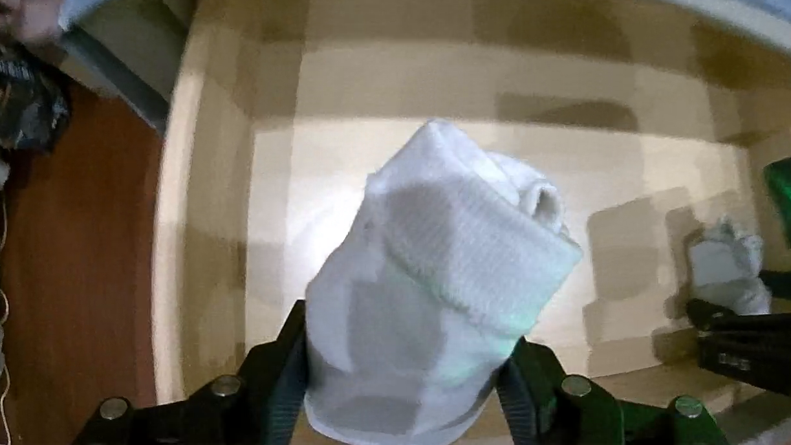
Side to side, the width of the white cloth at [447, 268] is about five centimetres.
